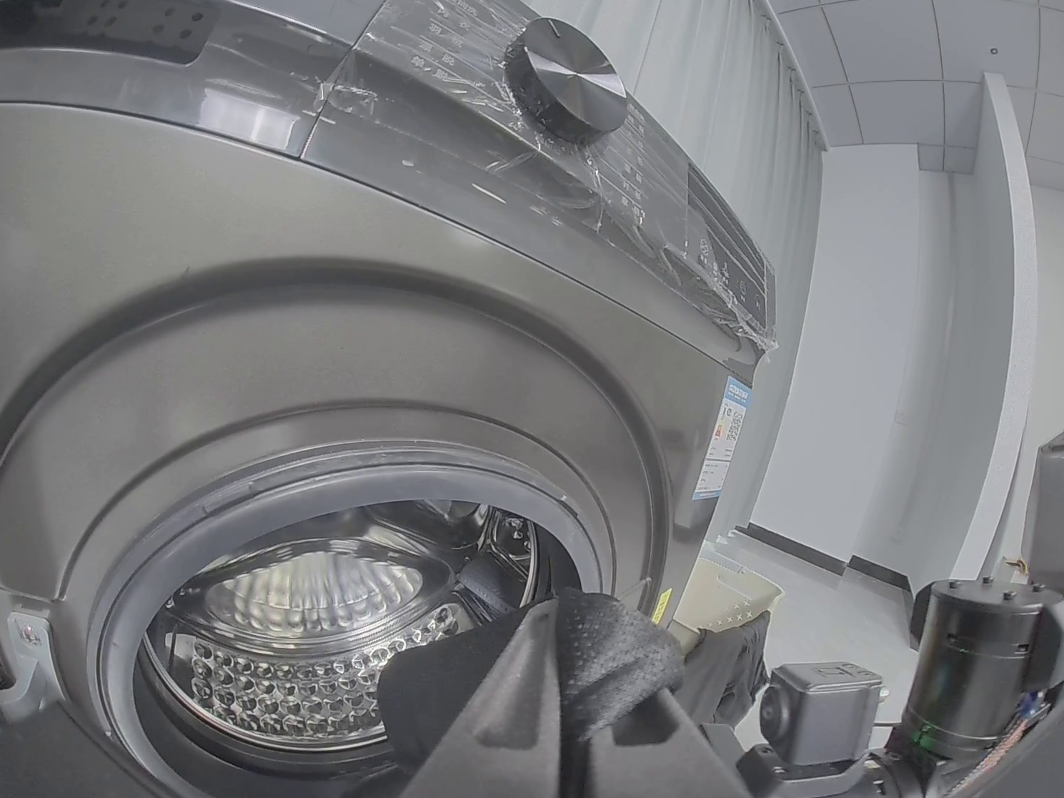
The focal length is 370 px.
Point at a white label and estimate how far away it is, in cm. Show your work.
Position in the image: (737, 397)
Edge pixels: (706, 498), (740, 382)
Size in pixels = sqrt((740 - 706)^2 + (498 - 382)^2) = 121 px
True size ≈ 11.4 cm
Distance from the camera = focal length * true size / size in pixels = 370 * 11.4 / 121 = 34.9 cm
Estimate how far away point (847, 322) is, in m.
1.89
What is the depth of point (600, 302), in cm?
18.6
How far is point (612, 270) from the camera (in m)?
0.18
